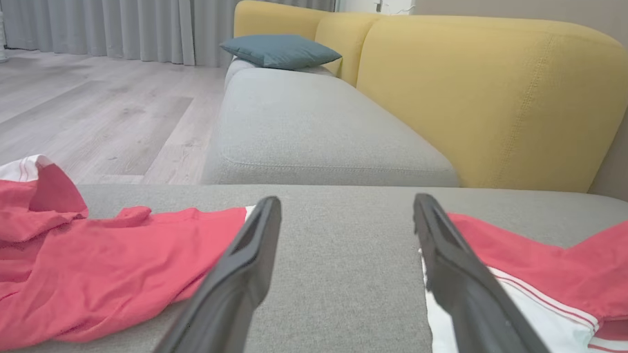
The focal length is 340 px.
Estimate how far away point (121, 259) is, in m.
0.27
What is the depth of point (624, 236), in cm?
32.0
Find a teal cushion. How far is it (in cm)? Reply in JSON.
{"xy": [279, 52], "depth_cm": 163.8}
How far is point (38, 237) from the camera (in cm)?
26.7
